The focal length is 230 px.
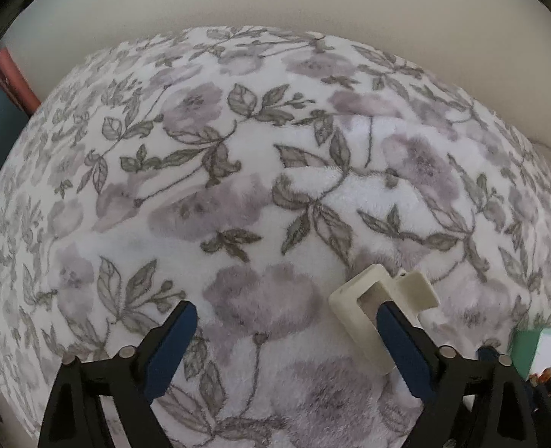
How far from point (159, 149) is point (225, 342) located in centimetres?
15.8

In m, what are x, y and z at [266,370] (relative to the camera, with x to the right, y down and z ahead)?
(-0.006, 0.085, 0.116)

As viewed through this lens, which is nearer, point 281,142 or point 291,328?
point 291,328

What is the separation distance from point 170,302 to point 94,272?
73 mm

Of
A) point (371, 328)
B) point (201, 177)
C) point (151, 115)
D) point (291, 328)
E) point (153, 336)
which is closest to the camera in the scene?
point (153, 336)

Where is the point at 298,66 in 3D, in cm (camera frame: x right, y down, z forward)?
(2.2, -16.5, 20.4)

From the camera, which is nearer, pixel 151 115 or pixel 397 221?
pixel 397 221

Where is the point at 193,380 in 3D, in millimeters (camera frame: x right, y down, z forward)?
(-52, 95, 114)

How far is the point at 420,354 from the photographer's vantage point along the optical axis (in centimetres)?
6.3

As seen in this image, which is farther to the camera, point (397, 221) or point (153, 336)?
point (397, 221)

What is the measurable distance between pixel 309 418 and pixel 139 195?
0.197 meters

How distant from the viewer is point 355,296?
103 mm

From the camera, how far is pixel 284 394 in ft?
0.363

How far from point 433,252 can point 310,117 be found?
0.136 m

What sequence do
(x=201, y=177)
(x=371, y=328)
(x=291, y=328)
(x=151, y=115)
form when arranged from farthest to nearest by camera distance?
(x=151, y=115)
(x=201, y=177)
(x=291, y=328)
(x=371, y=328)

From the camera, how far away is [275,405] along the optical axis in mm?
108

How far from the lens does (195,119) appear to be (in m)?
0.182

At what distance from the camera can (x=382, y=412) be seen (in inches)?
3.99

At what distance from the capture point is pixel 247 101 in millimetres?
186

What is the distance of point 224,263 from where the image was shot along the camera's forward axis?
0.139 meters

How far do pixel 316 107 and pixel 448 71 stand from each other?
0.244m

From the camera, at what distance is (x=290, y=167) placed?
145 millimetres

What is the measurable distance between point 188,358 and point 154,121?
203 mm
